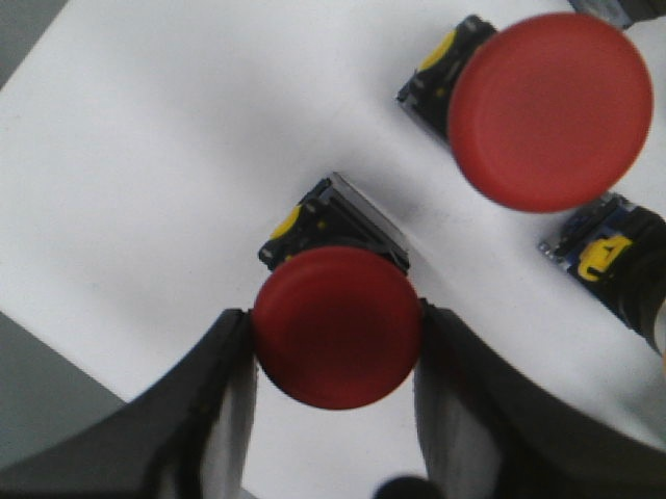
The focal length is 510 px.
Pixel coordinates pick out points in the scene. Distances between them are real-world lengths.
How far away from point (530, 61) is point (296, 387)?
0.259 ft

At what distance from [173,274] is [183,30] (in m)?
0.085

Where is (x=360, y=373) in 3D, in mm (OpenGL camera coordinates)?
(6, -31, -108)

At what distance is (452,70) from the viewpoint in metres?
0.129

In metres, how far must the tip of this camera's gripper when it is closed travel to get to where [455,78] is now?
0.078

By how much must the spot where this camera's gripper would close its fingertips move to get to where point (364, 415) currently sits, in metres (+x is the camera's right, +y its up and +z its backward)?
(0.013, -0.042, -0.091)

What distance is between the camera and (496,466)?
66 millimetres

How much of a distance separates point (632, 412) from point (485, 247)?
95 millimetres

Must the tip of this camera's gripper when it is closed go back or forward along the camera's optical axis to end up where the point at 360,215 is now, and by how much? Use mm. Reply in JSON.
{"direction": "forward", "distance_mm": 34}

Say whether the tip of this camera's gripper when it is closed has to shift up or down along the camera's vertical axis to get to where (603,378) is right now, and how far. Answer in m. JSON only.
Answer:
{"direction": "down", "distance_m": 0.026}

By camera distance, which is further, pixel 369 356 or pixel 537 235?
pixel 537 235

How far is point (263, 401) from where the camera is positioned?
0.205 metres

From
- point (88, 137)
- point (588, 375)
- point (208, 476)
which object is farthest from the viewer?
point (588, 375)

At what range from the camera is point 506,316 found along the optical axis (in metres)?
0.194

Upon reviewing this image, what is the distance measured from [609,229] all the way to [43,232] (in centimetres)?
19.1

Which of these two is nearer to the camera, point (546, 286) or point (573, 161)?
point (573, 161)

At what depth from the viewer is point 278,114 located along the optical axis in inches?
6.77

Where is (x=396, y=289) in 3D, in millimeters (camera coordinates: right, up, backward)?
(13, -13, -107)

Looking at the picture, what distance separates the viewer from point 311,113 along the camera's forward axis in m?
0.172

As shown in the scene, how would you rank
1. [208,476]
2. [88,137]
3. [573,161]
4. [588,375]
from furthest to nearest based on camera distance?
[588,375]
[88,137]
[573,161]
[208,476]

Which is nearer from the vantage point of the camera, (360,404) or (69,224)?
(360,404)

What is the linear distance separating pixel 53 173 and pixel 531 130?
0.156 m

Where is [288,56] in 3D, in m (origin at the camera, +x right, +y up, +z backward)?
(-0.015, 0.056, -0.166)

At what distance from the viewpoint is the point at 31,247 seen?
0.609ft

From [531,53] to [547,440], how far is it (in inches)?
2.62

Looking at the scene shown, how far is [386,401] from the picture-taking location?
20.5cm

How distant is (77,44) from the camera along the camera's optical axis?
0.165 meters
